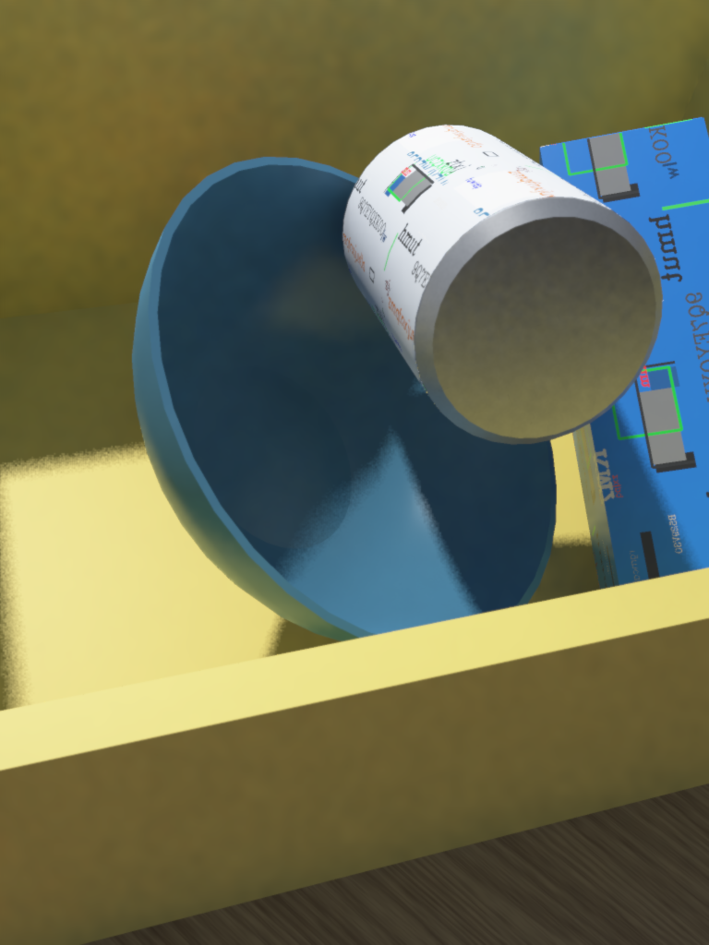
Prompt: Which of the bowl at pixel (x=318, y=423) and the can at pixel (x=501, y=283) is the camera farther from?
Response: The bowl.

Prompt: Distance of the spot at (x=465, y=77) from camera < 75 cm?
Response: Yes.

Prompt: How much is the distance from the can at pixel (x=501, y=283) to the bowl at pixel (x=318, y=423)? [centimeters]
Response: About 13.4 cm.

Prompt: Distance, the spot at (x=501, y=660) to the spot at (x=645, y=485)? [centimeters]
Response: About 15.4 cm.

Prompt: Quick one: the spot at (x=645, y=485) nearer the lens than the spot at (x=88, y=145)?
Response: Yes.

Prompt: Answer this for the image: the spot at (x=308, y=369) closer to the camera than the spot at (x=74, y=271)?
Response: Yes.

